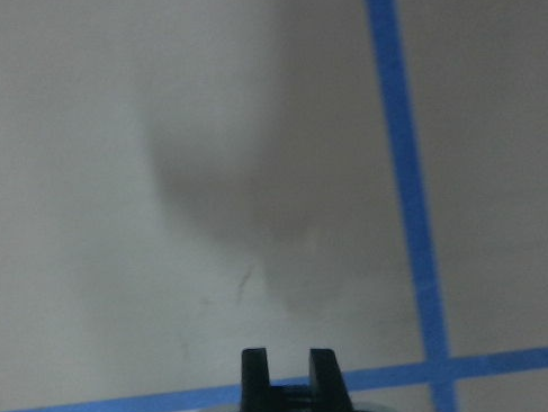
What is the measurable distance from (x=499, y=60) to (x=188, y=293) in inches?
5.39

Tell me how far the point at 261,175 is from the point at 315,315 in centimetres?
5.9

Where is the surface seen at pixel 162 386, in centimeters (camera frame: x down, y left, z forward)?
(7.3, 4.5, 21.0)

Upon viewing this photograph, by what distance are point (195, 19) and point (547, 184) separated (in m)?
0.13

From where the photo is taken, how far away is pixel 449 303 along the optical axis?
0.20 m

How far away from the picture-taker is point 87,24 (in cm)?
17.3

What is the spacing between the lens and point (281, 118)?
0.18 meters

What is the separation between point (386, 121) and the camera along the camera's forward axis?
181mm

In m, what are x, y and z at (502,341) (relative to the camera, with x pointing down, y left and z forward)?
(0.051, -0.087, 0.203)

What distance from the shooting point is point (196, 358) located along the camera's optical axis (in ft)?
0.68

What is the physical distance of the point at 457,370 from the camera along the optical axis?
0.676 feet

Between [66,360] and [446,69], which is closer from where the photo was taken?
[446,69]

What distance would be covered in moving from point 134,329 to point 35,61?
0.349ft

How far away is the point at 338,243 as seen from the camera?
0.19m

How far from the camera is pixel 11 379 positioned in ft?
0.69

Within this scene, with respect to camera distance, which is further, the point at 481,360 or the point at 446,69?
the point at 481,360

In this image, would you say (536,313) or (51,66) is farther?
(536,313)

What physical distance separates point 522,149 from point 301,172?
76 mm

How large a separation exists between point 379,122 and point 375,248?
46 millimetres

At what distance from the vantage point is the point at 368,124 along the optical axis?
0.18 meters

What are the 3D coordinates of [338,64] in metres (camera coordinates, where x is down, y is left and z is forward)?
(-0.047, -0.021, 0.174)
